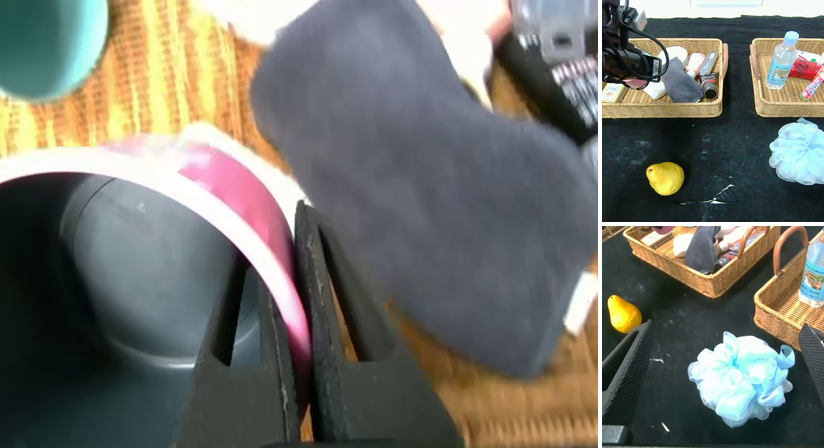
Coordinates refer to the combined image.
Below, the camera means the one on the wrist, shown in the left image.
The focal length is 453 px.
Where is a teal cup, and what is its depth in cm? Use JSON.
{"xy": [42, 41], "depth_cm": 25.9}
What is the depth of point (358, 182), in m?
0.18
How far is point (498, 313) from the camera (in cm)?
18.7
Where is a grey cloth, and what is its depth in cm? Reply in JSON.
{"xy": [430, 172], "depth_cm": 16.8}
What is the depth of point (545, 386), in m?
0.19
